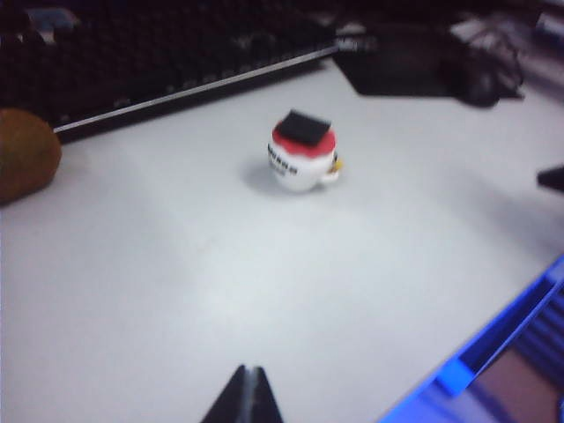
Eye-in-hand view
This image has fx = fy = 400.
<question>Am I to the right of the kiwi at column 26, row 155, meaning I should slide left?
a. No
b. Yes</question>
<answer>b.</answer>
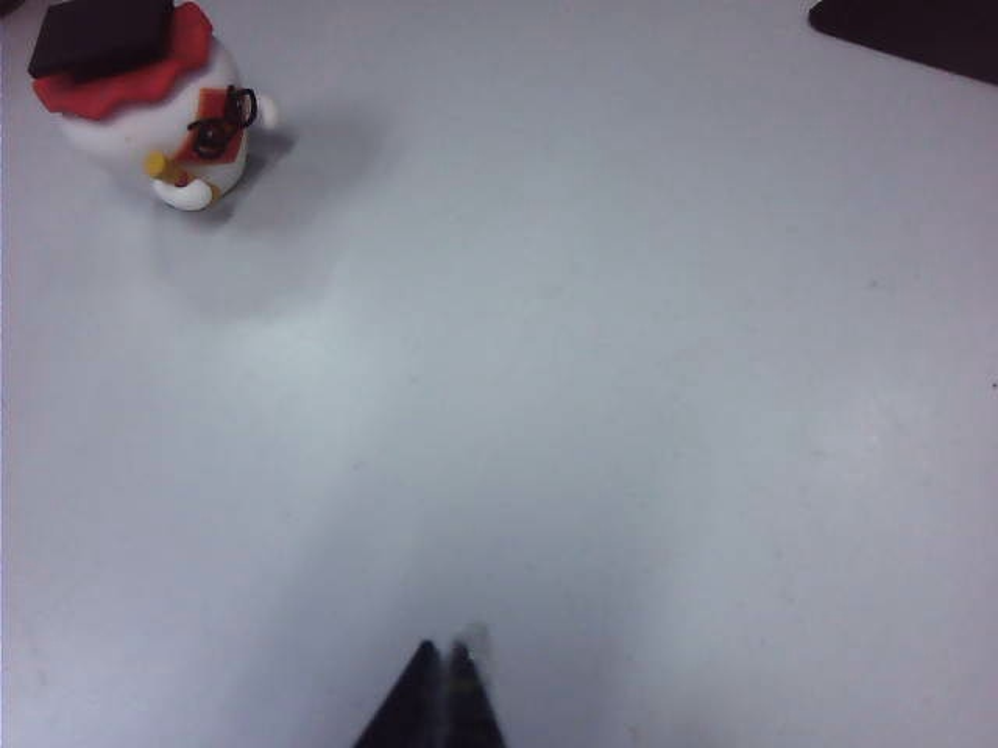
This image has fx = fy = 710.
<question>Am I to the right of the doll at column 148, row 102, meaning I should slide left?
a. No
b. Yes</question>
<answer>b.</answer>
